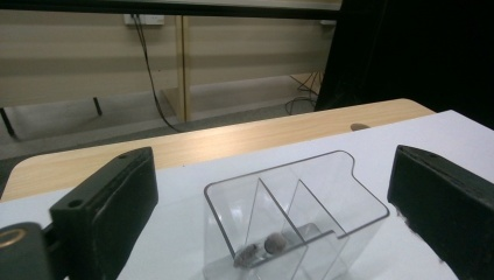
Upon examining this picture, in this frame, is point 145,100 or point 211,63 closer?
point 211,63

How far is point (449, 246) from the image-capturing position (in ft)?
0.234

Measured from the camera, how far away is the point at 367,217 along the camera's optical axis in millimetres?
198

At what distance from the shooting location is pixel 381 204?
19.2 centimetres

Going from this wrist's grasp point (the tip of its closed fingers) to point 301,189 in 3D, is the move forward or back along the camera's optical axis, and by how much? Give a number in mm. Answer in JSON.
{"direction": "forward", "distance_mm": 96}

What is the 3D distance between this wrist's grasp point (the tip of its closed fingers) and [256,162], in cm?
23.2

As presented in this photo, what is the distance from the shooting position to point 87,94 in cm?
122.2

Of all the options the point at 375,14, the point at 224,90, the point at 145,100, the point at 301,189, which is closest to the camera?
the point at 301,189

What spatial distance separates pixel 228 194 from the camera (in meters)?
0.175

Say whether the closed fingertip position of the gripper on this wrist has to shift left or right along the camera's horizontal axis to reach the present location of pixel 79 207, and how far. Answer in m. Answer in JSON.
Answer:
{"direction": "left", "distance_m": 0.047}

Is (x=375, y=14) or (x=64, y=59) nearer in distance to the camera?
(x=64, y=59)

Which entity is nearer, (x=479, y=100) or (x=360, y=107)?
(x=360, y=107)

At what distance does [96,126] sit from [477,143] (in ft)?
5.536

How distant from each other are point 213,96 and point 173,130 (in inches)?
20.10

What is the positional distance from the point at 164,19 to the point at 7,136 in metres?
1.063

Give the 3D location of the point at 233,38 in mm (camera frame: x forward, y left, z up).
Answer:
(1431, 80, 578)

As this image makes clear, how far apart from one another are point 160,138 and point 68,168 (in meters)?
0.126

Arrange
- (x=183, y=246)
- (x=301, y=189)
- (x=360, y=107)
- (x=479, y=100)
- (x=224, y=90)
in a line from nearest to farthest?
(x=301, y=189)
(x=183, y=246)
(x=360, y=107)
(x=479, y=100)
(x=224, y=90)

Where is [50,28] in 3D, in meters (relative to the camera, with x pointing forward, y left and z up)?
(1.015, 0.797, 0.450)

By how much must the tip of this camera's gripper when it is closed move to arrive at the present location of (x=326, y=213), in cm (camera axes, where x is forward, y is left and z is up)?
(7.2, -4.9, -4.6)

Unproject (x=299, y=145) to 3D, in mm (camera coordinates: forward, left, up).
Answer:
(390, -81, -8)

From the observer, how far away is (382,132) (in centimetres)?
45.2

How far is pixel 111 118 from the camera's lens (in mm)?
1577

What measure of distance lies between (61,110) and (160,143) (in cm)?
159.2

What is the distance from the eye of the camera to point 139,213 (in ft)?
0.259

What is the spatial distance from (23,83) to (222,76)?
94.2 cm

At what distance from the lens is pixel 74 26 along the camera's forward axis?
1047 mm
